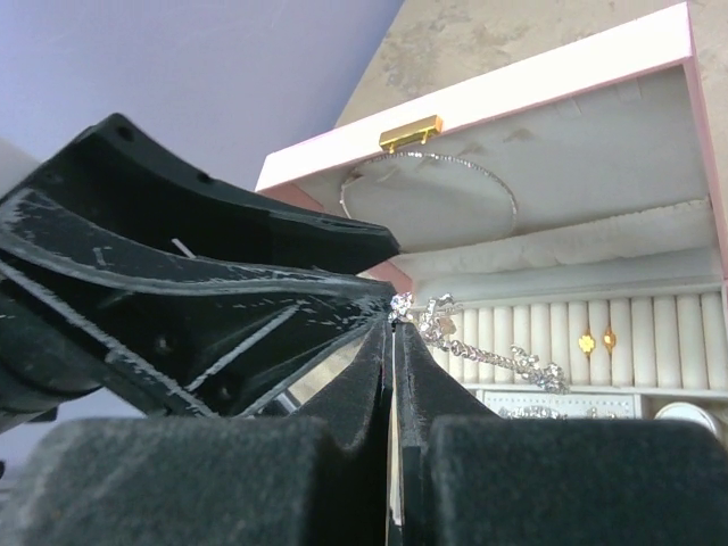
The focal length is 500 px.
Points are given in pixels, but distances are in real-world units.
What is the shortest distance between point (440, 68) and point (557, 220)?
0.344 metres

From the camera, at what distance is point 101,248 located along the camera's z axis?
15.1 centimetres

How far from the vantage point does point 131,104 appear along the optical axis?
0.539m

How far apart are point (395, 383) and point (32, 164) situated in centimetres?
16.1

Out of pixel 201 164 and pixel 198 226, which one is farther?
pixel 201 164

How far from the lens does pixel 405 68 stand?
0.607 metres

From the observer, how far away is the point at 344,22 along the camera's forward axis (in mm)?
639

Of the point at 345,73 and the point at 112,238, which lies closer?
the point at 112,238

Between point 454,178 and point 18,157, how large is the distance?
0.644ft

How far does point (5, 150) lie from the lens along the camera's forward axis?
177 millimetres

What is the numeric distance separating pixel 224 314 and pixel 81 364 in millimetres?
50

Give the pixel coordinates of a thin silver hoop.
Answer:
(432, 197)

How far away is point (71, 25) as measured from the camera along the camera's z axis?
1.579ft

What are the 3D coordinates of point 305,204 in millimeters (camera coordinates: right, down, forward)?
(-36, -44, 320)

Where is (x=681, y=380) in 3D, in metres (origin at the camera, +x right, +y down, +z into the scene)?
(0.193, 0.065, 0.283)

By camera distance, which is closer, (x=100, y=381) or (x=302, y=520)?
(x=302, y=520)

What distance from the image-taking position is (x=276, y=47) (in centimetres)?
60.3

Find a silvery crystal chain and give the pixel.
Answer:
(464, 350)

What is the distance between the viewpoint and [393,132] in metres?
0.233
